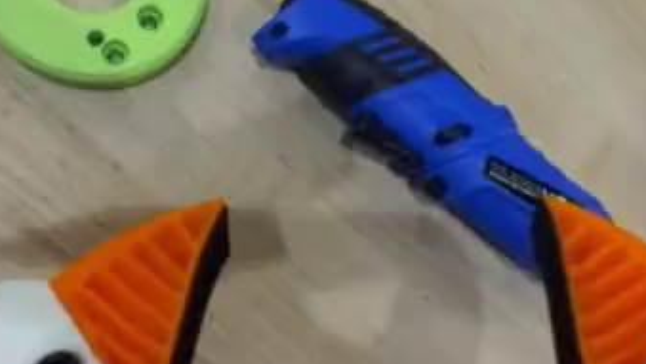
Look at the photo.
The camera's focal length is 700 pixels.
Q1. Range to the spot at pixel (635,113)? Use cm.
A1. 36.7

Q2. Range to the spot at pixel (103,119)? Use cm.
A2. 28.8

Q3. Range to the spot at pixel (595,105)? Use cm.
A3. 36.0

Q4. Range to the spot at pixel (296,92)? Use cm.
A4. 31.2

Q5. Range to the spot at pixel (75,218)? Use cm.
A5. 28.4

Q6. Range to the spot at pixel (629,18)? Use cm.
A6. 36.9

